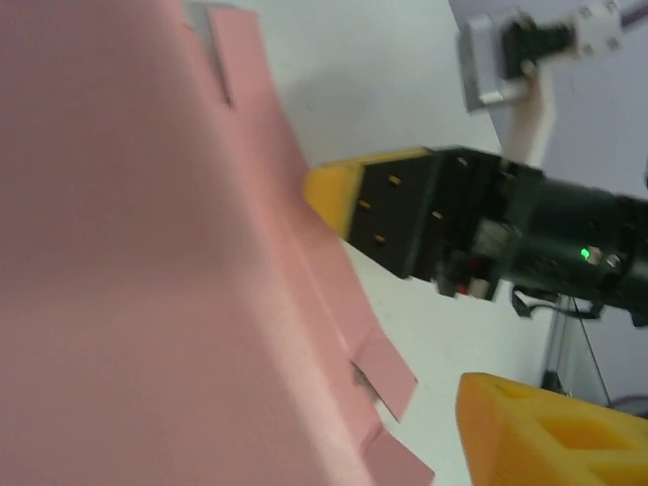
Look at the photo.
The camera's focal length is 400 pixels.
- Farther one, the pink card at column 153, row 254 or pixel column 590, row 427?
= pink card at column 153, row 254
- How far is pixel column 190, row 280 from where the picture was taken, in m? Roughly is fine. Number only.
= 0.16
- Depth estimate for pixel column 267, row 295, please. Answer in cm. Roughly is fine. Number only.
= 19
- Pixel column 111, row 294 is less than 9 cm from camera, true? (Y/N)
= N
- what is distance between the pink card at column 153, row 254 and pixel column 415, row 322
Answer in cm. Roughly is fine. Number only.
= 19
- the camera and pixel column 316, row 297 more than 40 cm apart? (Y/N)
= N
